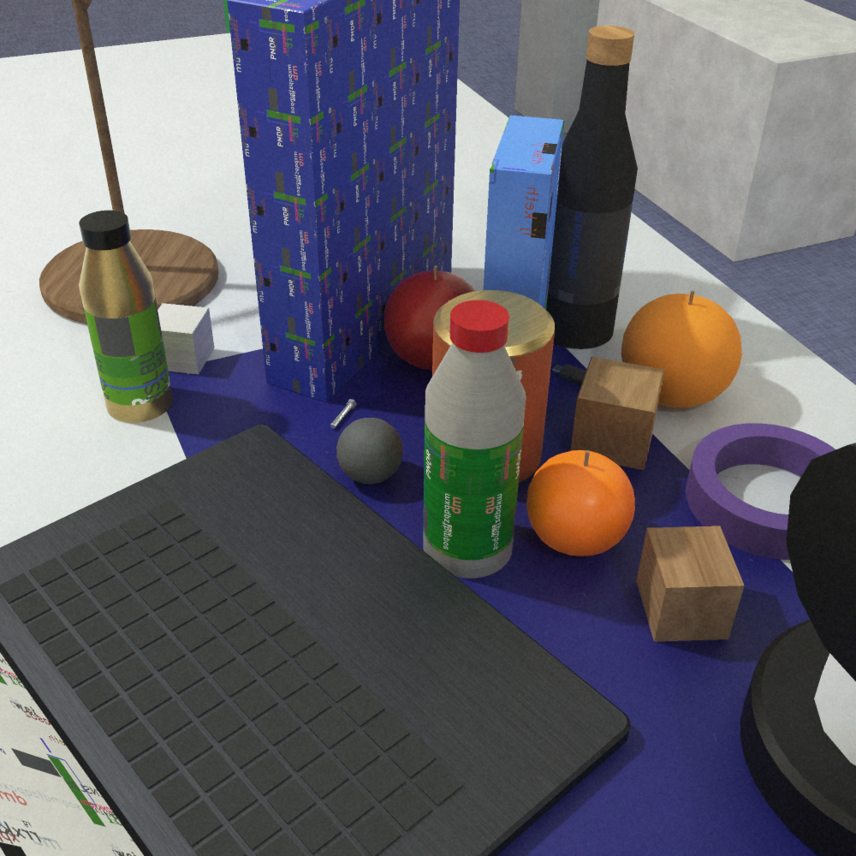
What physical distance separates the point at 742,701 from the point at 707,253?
1.925 m

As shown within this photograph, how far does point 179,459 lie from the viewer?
67.9cm

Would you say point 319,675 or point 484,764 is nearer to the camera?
point 484,764

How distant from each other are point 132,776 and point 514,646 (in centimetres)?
20.1

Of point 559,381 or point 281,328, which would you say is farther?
point 559,381

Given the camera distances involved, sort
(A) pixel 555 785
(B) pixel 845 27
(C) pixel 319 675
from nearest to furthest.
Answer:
1. (A) pixel 555 785
2. (C) pixel 319 675
3. (B) pixel 845 27

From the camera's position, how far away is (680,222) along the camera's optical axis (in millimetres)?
2431

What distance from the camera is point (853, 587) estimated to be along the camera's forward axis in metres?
0.405

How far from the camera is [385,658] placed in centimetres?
53.2

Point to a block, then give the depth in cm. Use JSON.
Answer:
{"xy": [186, 336], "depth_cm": 73.6}

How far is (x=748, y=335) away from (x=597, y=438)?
0.217 meters

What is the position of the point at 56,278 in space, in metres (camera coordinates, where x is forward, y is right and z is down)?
(0.839, -0.307, -0.124)

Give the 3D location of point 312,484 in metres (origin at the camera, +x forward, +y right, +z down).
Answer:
(0.642, -0.073, 0.035)

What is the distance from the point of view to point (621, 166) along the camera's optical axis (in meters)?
0.706

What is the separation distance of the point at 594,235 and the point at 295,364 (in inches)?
9.20

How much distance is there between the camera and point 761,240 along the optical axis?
2.274 meters

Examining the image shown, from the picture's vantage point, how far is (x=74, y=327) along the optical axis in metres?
0.807

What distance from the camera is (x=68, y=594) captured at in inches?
22.19
